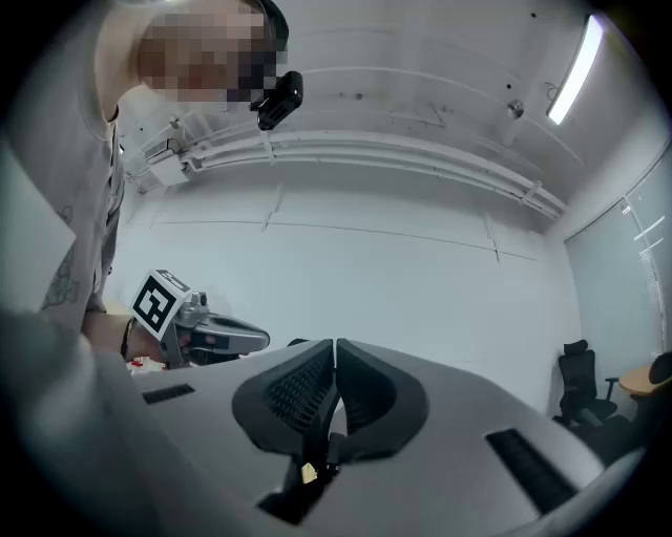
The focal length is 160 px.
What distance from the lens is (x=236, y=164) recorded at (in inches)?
59.52

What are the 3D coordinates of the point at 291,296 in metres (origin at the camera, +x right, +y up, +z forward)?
(-0.378, -0.251, 1.244)

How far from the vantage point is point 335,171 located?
5.896 feet

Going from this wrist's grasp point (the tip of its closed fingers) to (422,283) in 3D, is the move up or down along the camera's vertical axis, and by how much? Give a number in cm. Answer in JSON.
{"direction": "down", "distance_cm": 9.9}

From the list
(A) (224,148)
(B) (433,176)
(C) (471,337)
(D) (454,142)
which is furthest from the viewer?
(B) (433,176)

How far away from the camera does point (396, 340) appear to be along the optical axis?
1072 mm

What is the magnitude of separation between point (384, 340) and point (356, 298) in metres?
0.38

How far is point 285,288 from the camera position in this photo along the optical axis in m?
1.27

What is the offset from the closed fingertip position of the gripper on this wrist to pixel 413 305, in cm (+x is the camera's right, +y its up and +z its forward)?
(59.9, -26.5, 105.4)

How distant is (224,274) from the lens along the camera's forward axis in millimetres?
1360

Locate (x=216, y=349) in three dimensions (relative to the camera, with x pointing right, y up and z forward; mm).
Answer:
(-158, -111, 163)

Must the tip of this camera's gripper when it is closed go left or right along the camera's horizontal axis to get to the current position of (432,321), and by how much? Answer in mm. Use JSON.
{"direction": "right", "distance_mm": 746}

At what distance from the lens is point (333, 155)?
138.5cm

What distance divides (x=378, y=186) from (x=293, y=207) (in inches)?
38.60

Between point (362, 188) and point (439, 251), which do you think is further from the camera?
point (362, 188)

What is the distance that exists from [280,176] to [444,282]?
2.18 metres

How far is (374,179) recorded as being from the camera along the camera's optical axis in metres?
1.71

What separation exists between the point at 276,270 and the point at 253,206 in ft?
3.00

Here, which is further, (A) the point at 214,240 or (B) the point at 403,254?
(A) the point at 214,240

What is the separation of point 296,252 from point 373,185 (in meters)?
1.15

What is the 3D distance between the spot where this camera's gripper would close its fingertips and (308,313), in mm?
1146

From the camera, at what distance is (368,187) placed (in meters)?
1.67

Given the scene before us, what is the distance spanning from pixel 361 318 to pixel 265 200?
5.327 ft

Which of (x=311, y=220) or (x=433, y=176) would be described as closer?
(x=311, y=220)

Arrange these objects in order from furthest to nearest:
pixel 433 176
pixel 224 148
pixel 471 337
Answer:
1. pixel 433 176
2. pixel 224 148
3. pixel 471 337

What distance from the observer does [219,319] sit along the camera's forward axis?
0.21 meters

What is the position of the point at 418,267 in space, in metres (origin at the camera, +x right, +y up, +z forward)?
(0.691, -0.022, 1.278)
